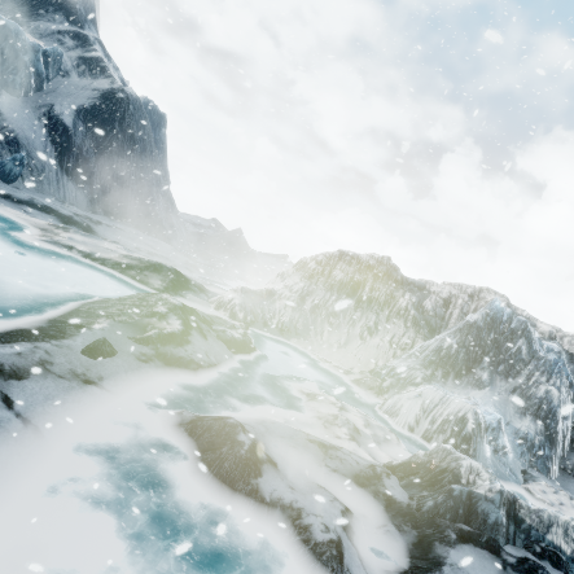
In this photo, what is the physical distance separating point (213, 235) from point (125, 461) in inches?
1737

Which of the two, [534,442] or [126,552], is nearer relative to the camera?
[126,552]

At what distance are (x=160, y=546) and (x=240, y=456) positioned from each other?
1453mm

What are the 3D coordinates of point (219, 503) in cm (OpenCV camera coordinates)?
(-81, 268, 523)

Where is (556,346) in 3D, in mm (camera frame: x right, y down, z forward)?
(11971, 2644, 17579)

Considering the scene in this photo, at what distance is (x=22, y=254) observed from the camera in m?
13.6

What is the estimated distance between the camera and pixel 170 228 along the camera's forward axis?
3698cm

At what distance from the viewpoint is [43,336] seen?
737cm

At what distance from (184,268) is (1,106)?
16.4m

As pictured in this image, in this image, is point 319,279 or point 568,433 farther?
point 319,279

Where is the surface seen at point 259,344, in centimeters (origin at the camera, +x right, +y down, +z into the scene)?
(-91, 203, 1486)

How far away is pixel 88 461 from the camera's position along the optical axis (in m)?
5.17

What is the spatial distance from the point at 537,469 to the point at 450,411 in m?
3.59

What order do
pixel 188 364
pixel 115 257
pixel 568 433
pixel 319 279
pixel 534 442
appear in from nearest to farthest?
pixel 188 364, pixel 534 442, pixel 568 433, pixel 115 257, pixel 319 279

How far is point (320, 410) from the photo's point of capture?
979 centimetres

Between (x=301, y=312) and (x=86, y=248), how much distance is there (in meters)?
9.10

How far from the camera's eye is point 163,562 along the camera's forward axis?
4.30m

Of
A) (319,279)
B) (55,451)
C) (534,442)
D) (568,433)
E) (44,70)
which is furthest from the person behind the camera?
(44,70)

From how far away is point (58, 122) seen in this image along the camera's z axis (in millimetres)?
30477

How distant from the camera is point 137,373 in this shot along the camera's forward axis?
7.75 metres

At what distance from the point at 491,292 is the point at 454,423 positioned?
12.9m

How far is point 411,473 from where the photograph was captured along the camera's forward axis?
740 centimetres

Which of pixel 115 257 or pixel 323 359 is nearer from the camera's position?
pixel 323 359
